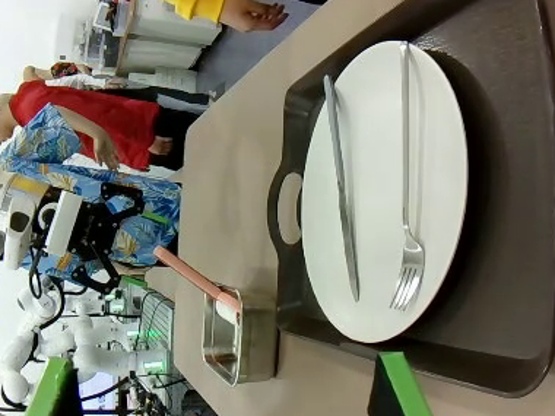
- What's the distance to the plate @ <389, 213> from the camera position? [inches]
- 17.2 in
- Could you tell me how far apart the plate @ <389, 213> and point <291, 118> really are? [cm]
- 23.0 cm
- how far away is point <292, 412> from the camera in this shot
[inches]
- 23.6 in
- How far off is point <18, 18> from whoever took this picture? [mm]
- 4236 mm
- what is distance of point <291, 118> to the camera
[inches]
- 24.6 in
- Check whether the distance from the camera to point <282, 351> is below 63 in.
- yes
